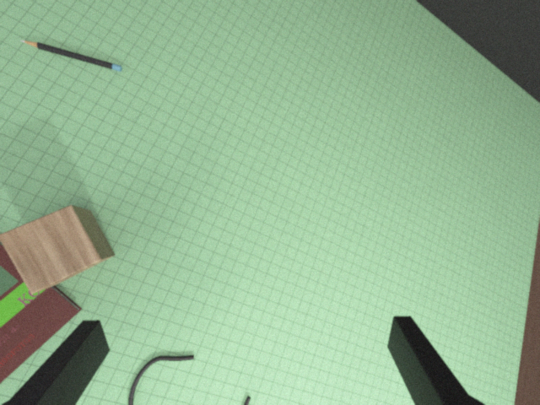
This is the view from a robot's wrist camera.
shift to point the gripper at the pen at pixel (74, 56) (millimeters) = left by 224, then up by 131
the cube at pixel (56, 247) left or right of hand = left
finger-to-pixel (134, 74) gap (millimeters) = 362
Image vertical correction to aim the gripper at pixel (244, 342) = down
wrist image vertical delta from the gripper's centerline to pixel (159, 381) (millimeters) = down by 224
